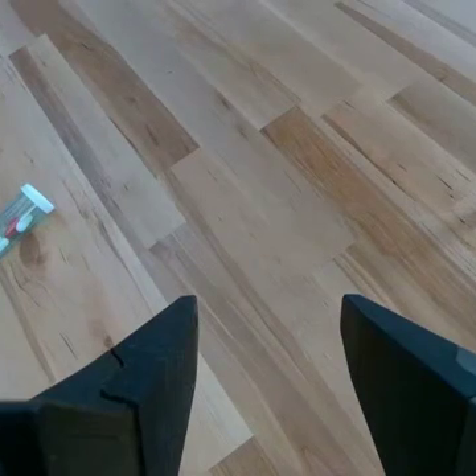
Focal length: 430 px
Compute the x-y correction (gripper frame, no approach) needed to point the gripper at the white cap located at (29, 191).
left: 167 millimeters, down: 23 millimeters
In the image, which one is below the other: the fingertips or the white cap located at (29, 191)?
the fingertips
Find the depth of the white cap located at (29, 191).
around 321 millimeters
